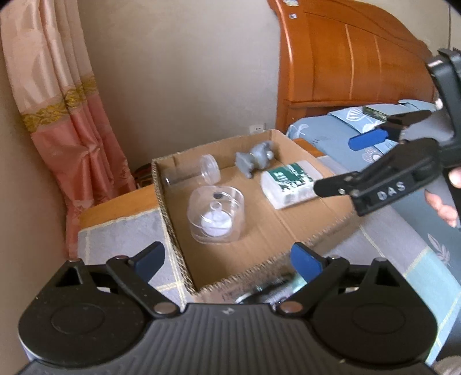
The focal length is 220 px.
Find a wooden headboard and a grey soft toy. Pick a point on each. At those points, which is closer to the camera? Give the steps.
Wooden headboard: pixel (346, 52), depth ~ 70.9 cm
Grey soft toy: pixel (260, 156), depth ~ 38.5 cm
Compare the depths: 38.5 < 70.9
Answer: grey soft toy
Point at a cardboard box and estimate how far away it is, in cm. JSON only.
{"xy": [218, 272], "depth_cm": 26.4}
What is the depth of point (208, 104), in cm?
87.4
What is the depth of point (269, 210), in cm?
33.4
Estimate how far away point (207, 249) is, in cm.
28.8
